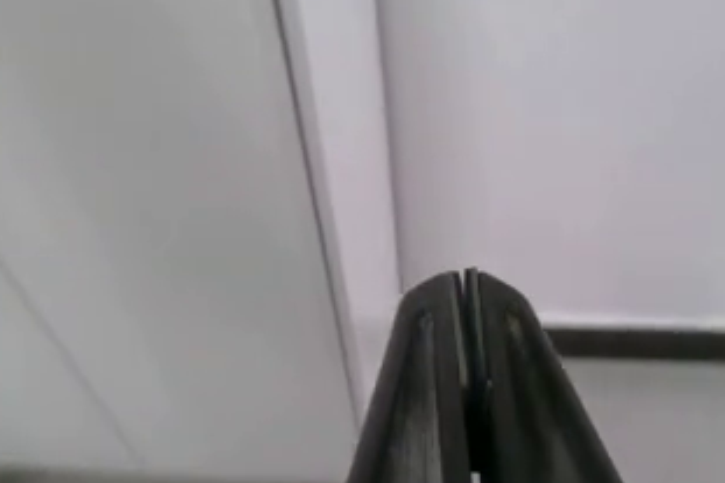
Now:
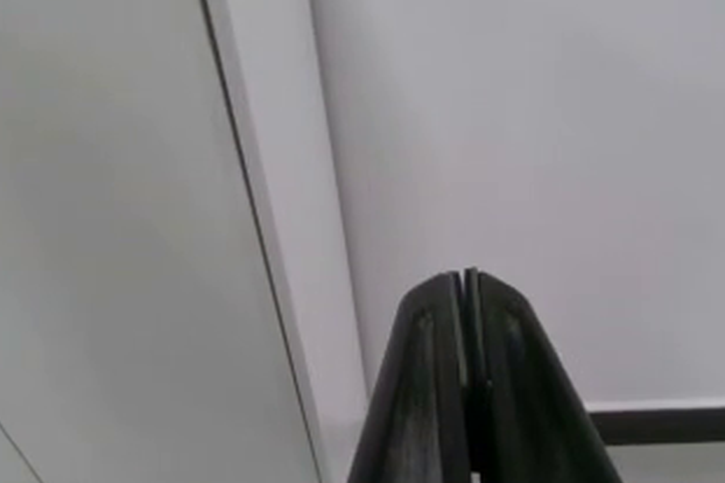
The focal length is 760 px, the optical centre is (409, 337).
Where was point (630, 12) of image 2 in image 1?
out of view
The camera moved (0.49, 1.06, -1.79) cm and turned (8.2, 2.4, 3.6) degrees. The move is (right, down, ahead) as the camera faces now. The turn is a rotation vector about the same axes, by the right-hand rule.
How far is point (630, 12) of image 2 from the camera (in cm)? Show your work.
Match in image 1: out of view, so can't triangulate
Estimated depth ≈ 70.2 cm
